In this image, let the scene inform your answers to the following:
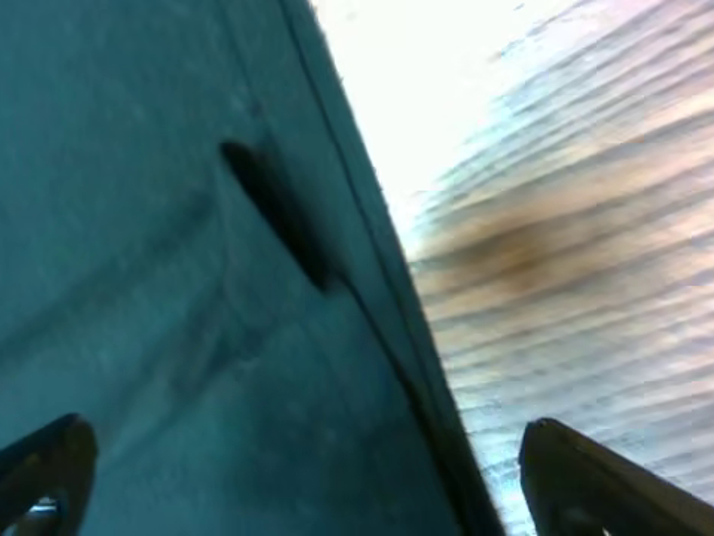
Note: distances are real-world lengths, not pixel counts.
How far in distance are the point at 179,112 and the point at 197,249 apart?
43 mm

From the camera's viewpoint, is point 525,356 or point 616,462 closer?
point 616,462

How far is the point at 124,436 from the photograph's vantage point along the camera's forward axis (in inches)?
6.61

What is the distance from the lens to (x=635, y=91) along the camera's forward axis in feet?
0.406

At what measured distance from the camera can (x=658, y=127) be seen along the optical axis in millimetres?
124

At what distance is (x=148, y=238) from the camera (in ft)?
0.504

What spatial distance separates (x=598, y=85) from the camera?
12.5 centimetres

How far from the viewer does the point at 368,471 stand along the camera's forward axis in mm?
152

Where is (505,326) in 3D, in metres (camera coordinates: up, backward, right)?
(-0.016, -0.138, 0.040)

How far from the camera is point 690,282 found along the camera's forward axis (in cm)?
12.8

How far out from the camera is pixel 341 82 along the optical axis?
135mm

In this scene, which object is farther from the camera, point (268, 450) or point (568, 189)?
point (268, 450)

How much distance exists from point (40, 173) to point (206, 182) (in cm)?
6.4

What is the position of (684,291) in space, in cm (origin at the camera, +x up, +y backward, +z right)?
(-0.6, -12.9, 8.1)

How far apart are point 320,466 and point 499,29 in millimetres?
137

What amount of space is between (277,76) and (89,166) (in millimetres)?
72

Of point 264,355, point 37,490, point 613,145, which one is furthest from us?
point 264,355
